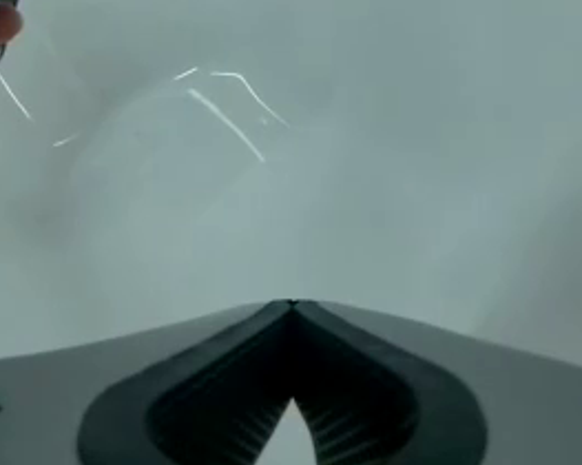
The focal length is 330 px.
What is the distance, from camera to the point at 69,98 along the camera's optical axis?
0.511 metres

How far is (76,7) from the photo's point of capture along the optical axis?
446 millimetres

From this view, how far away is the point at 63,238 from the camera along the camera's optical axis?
485 mm

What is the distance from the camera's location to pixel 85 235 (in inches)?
19.12

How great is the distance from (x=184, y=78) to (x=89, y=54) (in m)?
0.192

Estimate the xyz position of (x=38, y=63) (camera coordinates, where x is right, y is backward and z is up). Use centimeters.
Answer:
(-45.4, -46.0, 26.6)

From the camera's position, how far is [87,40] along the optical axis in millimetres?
485

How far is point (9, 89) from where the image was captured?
17.44 inches

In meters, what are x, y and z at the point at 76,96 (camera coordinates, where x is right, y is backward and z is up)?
(-0.396, -0.516, 0.224)

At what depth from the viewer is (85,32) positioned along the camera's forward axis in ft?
1.560

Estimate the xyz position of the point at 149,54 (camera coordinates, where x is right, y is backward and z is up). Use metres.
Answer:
(-0.264, -0.520, 0.308)

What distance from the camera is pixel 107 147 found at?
1.698ft

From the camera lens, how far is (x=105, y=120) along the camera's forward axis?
0.533 metres
